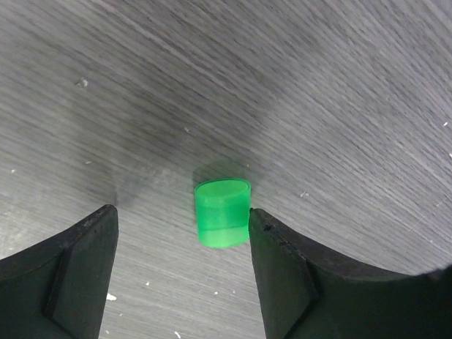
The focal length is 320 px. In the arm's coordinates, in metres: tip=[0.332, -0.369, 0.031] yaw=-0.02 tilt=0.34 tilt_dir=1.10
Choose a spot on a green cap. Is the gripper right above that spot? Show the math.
Green cap: pixel (222, 214)
Where the gripper would land: (179, 203)
Gap right in the picture ≈ 0.018 m
Gap up in the picture ≈ 0.002 m
Picture right, in the arm's axes = (cos(yaw), sin(yaw)) = (cos(-0.02), sin(-0.02)) = (1.000, -0.020)
Picture up, in the arm's axes = (-sin(yaw), cos(yaw)) = (0.020, 1.000)
Move = gap right × picture right + gap up × picture up = 0.018 × (1.000, -0.020) + 0.002 × (0.020, 1.000) = (0.018, 0.002) m
Goal = tip + move = (0.332, -0.369) + (0.018, 0.002) = (0.350, -0.367) m
Length of the move = √(0.018² + 0.002²) = 0.018 m
Lined up (within 0.02 m)? 0.018 < 0.02, so yes
